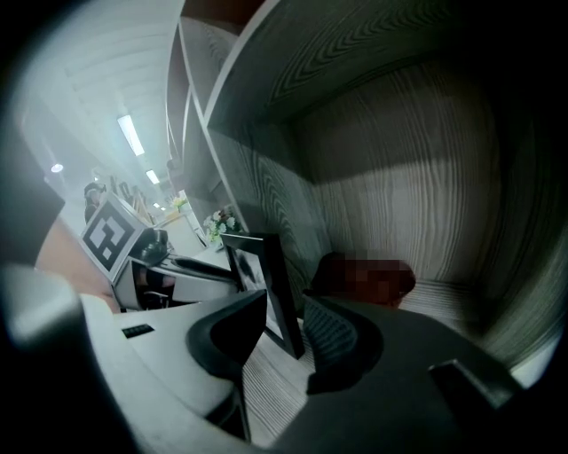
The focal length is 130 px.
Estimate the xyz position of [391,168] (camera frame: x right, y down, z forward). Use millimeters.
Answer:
(122, -64, 121)

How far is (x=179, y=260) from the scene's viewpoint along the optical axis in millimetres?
149

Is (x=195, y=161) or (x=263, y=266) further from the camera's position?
(x=195, y=161)

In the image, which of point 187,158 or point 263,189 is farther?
point 187,158

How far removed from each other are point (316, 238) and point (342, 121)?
174 mm

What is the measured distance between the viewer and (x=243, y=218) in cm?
13.6

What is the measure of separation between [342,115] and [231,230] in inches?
17.31

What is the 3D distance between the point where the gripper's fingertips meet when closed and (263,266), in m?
0.02

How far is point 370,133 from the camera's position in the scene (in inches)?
4.71

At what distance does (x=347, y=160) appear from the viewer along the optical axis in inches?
6.12

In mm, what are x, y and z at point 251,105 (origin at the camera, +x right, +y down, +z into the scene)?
(-31, -114, 102)

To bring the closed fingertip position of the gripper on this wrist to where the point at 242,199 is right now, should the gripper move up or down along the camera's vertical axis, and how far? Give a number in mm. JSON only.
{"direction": "up", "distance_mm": 78}

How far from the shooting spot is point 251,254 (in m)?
0.12

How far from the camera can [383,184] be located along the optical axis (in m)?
0.14

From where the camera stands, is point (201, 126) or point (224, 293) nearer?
point (224, 293)

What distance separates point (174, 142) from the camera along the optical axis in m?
0.30

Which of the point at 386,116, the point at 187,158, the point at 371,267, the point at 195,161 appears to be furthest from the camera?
the point at 195,161

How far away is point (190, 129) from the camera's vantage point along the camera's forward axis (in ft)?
0.55

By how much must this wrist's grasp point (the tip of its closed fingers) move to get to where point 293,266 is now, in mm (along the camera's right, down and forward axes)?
(20, 7, 76)

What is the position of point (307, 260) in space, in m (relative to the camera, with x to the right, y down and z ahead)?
(0.036, 0.057, 0.202)

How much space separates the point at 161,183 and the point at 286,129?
141.62 inches

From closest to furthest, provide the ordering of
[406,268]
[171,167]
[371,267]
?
[406,268], [371,267], [171,167]

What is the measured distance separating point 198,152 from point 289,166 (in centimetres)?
25.2

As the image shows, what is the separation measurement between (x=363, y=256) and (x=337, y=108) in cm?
21.9

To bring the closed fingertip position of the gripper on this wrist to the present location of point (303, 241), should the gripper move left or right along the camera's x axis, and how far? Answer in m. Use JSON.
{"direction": "right", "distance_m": 0.035}

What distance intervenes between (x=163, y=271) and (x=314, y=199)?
8.66 inches

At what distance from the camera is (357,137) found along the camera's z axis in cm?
13.2
